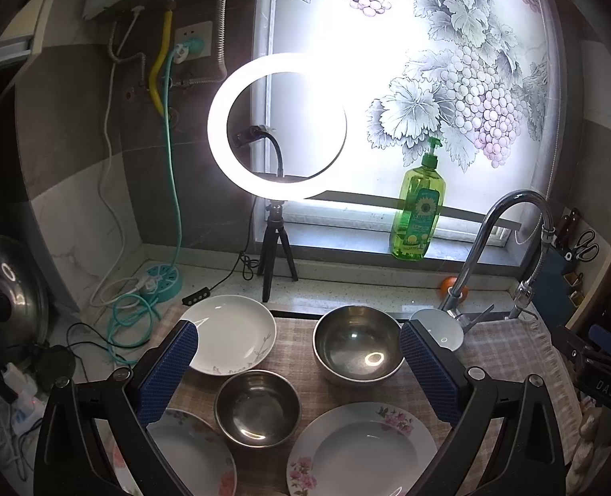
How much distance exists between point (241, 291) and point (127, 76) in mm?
608

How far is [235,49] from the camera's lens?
35.1 cm

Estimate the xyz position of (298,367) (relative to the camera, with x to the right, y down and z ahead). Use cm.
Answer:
(-1.1, 19.5, 36.9)

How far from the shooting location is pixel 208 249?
607 mm

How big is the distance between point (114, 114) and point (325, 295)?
2.275ft

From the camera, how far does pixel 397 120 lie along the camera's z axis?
18.05 inches

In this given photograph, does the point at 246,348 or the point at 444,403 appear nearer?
the point at 444,403

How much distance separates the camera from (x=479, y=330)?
42.9cm

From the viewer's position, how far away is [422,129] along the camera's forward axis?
1.515ft

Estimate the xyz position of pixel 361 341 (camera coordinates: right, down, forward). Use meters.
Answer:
(0.094, 0.155, 0.381)

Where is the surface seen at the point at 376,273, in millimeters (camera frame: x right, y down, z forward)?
(175, 62, 588)

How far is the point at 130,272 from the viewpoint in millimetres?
552

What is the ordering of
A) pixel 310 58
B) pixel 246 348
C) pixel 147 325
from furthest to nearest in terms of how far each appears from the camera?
1. pixel 147 325
2. pixel 246 348
3. pixel 310 58

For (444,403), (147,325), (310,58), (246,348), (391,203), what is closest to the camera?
(444,403)

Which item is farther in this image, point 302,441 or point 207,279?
point 207,279

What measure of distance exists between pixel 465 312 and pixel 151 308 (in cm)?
76.8

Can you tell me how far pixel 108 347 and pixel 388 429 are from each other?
0.523 m

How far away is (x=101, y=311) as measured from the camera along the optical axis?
1.392ft

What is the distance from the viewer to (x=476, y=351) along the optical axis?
1.262 feet

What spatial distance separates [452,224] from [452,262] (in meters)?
0.142

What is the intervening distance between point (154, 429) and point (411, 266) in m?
0.634

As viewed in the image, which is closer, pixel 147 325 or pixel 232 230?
pixel 147 325

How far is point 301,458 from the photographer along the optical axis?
22.5cm
